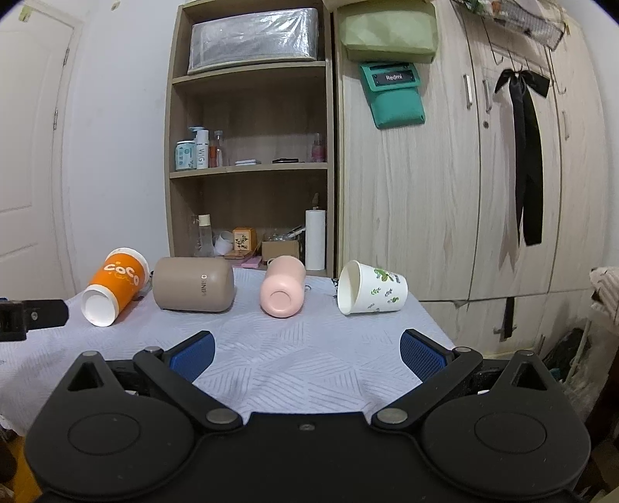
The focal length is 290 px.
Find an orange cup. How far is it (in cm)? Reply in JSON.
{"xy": [112, 287], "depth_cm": 32.6}
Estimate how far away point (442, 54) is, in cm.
55.2
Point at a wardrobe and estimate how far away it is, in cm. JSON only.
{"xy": [426, 201], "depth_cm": 67.0}
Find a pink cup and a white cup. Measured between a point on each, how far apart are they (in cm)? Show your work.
Pink cup: at (282, 290), depth ≈ 35.6 cm
White cup: at (366, 289), depth ≈ 34.5 cm
Offset in the image plane ≈ 10.2 cm
Depth offset = 35.6 - 34.5 = 1.1 cm
Total distance = √(offset in the image plane² + depth offset²) = √(10.2² + 1.1²) = 10.3 cm
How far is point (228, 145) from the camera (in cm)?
96.5
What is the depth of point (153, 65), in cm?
93.8
